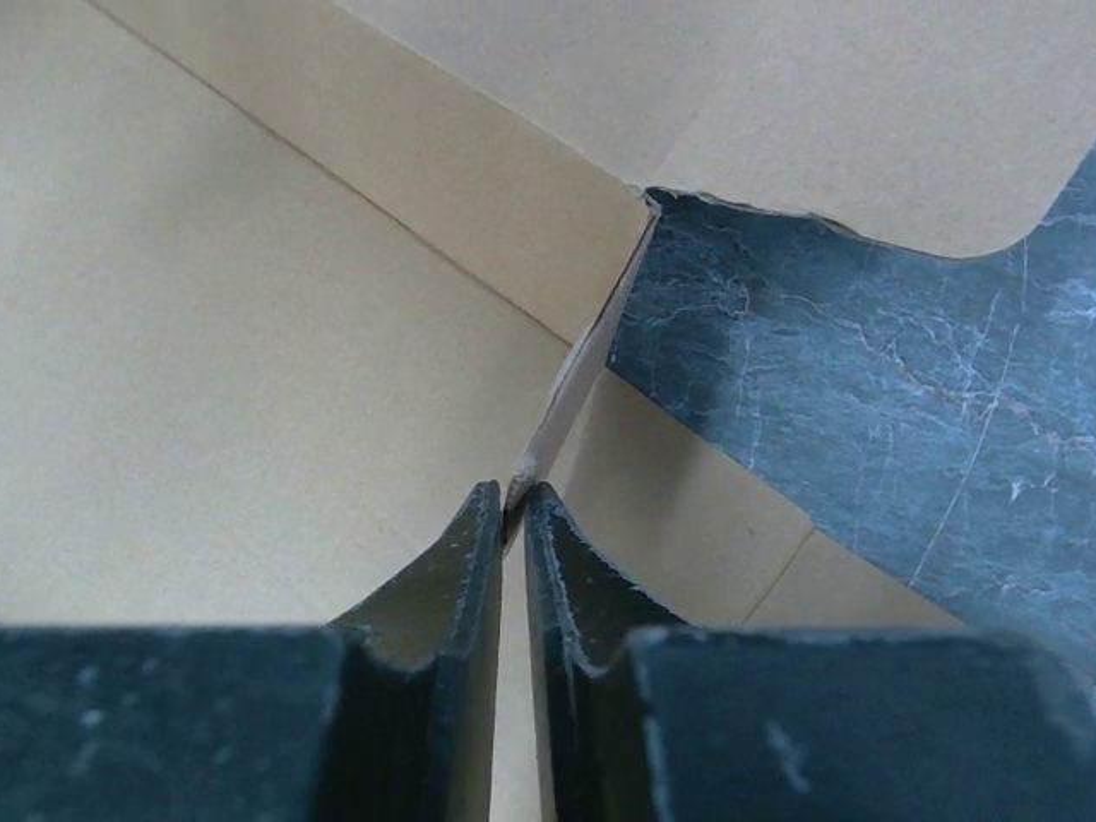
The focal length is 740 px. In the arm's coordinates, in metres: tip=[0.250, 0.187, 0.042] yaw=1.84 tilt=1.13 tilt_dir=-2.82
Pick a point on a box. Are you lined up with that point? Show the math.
Box: at (218, 240)
Spot straight below the gripper: (528, 513)
Error right in the picture ≈ -0.088 m
Error up in the picture ≈ 0.077 m
Picture right, in the arm's axes = (cos(yaw), sin(yaw)) = (cos(1.84), sin(1.84)) = (-0.266, 0.964)
Picture up, in the arm's axes = (-sin(yaw), cos(yaw)) = (-0.964, -0.266)
Move = error right * picture right + error up * picture up = -0.088 * (-0.266, 0.964) + 0.077 * (-0.964, -0.266) = (-0.051, -0.105) m
New position = tip + move = (0.250, 0.187) + (-0.051, -0.105) = (0.199, 0.082) m
Length of the move = sqrt((-0.051)^2 + (-0.105)^2) = 0.117 m
Lined up (within 0.02 m)? 0.117 >= 0.02, so no
